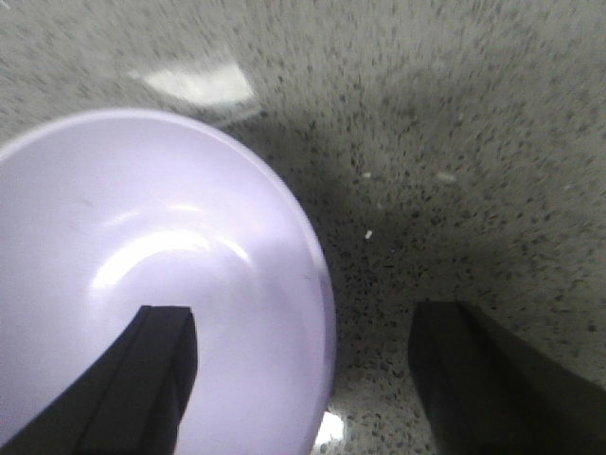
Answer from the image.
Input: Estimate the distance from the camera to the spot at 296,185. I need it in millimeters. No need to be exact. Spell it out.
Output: One hundred eighty-eight millimetres.
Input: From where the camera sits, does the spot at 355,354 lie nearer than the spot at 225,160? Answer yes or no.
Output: No.
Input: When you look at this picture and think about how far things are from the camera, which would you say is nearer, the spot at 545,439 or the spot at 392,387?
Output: The spot at 545,439.
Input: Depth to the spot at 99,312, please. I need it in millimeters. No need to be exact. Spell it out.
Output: One hundred seventy-four millimetres.
